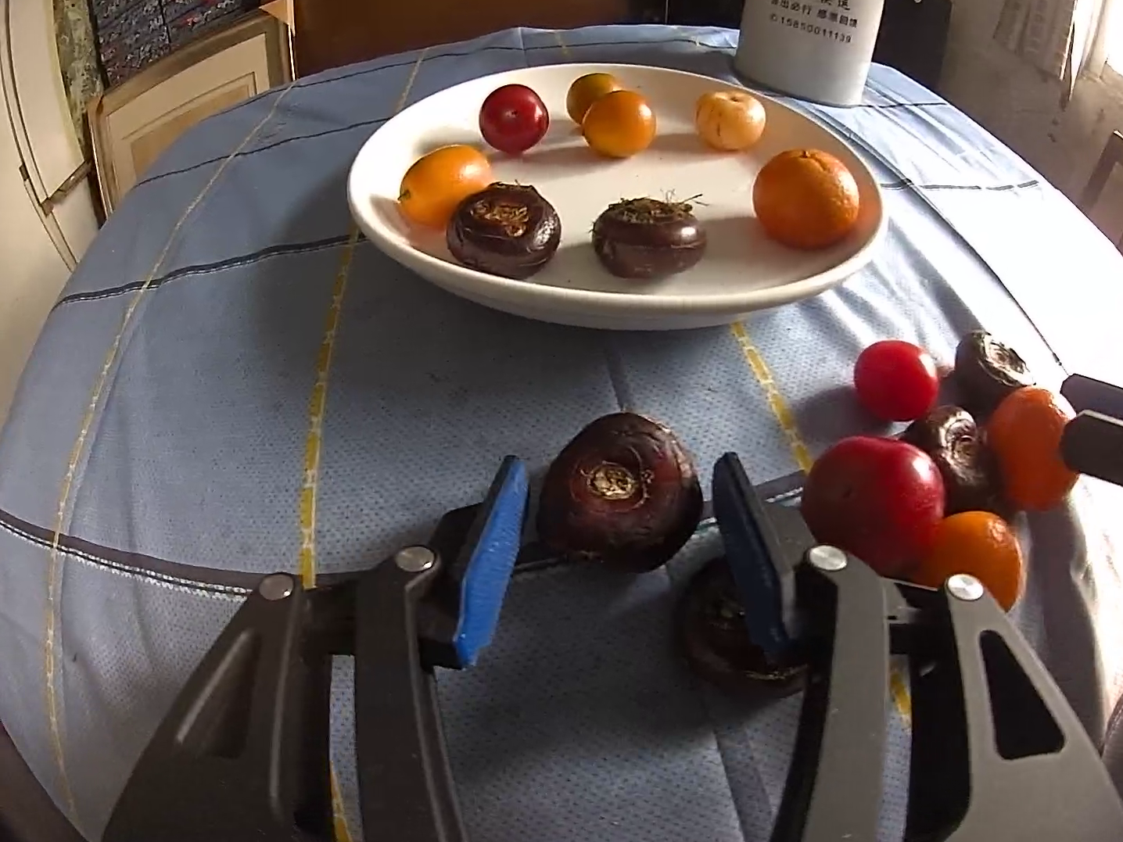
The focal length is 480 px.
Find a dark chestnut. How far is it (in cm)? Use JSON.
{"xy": [618, 499], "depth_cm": 11.3}
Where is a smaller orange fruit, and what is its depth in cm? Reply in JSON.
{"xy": [805, 196], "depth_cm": 17.6}
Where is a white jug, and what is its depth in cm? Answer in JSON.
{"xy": [841, 5], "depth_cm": 31.1}
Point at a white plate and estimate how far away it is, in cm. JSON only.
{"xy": [744, 274], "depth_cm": 18.6}
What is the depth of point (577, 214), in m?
0.211
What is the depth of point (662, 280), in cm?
17.8
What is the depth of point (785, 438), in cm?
14.9
